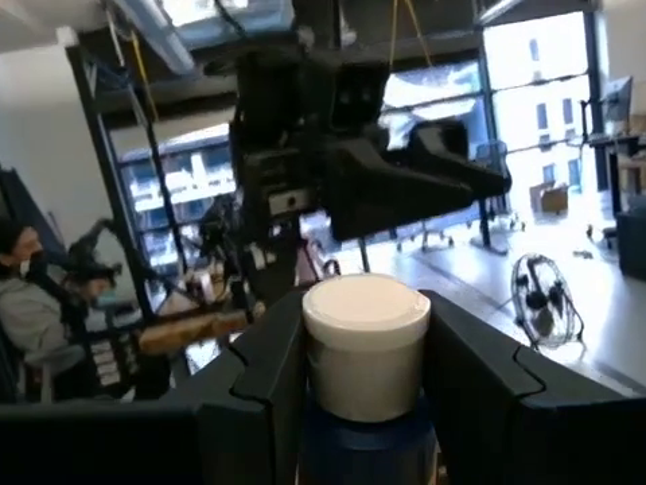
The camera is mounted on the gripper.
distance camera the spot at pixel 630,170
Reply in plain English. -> In this image, the depth of the spot at pixel 630,170 is roughly 3.36 m.
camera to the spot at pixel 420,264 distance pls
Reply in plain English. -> The distance from the camera to the spot at pixel 420,264 is 4.44 m.
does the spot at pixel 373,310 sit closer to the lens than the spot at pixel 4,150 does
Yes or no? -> Yes.
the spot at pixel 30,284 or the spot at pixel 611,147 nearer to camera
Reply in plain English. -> The nearer to the camera, of the spot at pixel 30,284 and the spot at pixel 611,147, is the spot at pixel 30,284.
